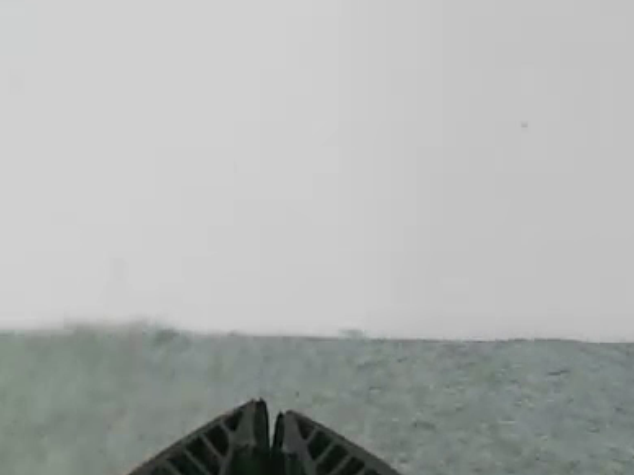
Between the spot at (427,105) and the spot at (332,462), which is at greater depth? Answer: The spot at (427,105).
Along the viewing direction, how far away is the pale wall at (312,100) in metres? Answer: 0.404m.
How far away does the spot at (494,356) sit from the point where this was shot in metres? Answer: 0.409m.
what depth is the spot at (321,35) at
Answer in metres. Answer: 0.392m.
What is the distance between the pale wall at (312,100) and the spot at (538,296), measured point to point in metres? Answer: 0.171m.
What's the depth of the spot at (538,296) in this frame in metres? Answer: 0.425m.
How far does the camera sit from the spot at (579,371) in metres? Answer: 0.392m.
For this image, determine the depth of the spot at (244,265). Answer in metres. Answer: 0.443m.
